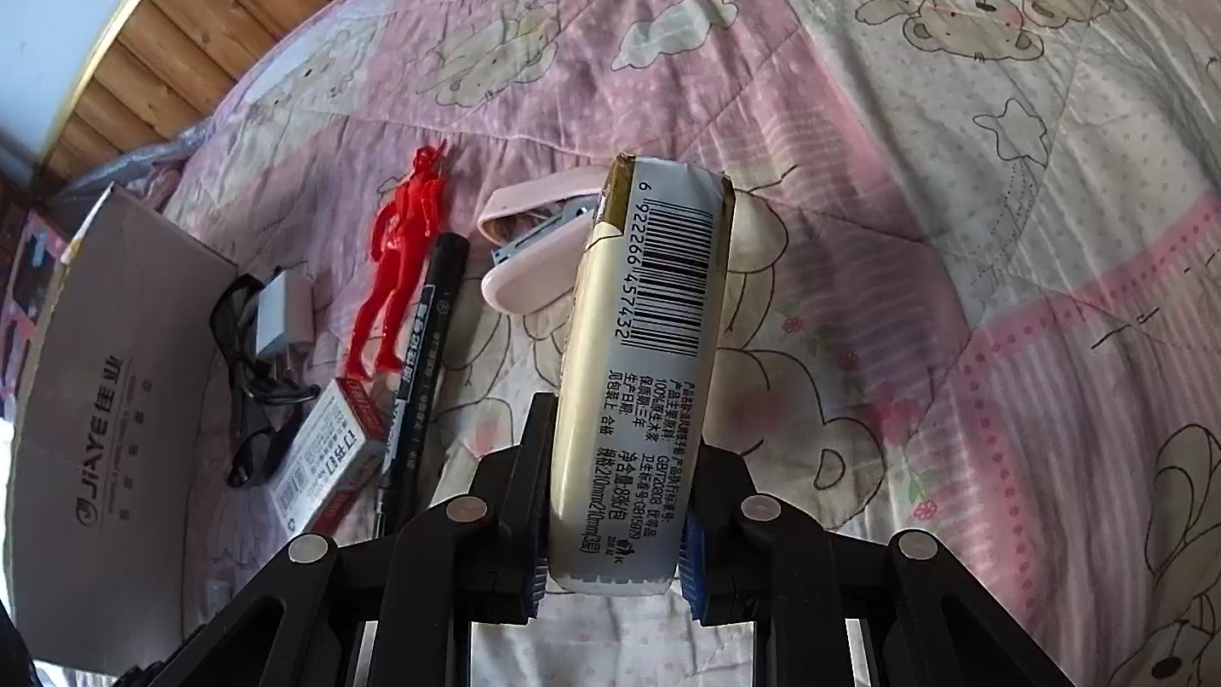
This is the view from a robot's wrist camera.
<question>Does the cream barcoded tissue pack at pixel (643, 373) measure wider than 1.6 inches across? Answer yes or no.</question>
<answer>no</answer>
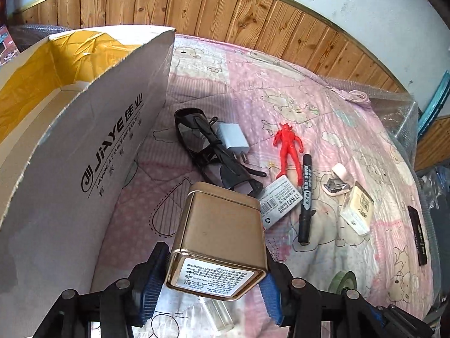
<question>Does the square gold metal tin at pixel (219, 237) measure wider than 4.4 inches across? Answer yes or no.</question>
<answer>no</answer>
